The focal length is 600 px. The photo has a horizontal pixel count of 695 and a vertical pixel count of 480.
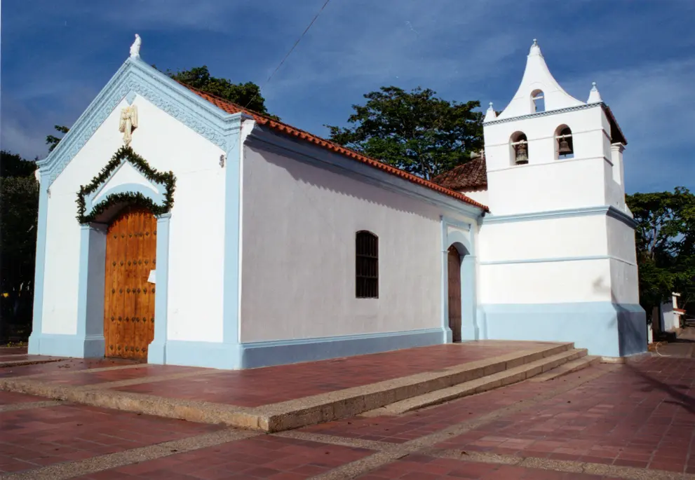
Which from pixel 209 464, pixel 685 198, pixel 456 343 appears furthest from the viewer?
pixel 685 198

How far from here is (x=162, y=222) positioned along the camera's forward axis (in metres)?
10.1

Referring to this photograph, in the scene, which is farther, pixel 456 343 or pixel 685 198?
pixel 685 198

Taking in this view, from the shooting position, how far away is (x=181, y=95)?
10.0 meters

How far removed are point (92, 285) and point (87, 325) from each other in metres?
0.73

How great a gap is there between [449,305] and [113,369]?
8878 mm

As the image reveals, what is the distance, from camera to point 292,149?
10070mm

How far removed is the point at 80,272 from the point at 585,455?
30.7ft

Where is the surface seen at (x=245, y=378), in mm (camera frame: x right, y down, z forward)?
(-1336, 1811, 7840)

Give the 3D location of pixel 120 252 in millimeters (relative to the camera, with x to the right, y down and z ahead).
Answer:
(-4206, 234, 11125)

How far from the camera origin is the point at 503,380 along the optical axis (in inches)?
358

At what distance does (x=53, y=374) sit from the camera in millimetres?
8422

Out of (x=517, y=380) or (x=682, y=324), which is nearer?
(x=517, y=380)

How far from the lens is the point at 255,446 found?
499 cm

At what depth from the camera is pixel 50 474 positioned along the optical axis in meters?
4.08

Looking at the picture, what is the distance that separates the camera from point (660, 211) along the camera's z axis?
29.4 metres

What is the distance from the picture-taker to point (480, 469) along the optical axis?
4379 mm

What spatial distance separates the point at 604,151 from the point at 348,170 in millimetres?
7421

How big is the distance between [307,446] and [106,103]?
8.59m

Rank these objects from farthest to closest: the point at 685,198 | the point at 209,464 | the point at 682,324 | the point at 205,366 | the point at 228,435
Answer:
the point at 682,324
the point at 685,198
the point at 205,366
the point at 228,435
the point at 209,464

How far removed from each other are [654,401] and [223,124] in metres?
7.29

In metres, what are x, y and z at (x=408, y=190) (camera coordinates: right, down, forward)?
(1.36, -1.10, 13.42)

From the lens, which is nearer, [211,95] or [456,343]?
[211,95]
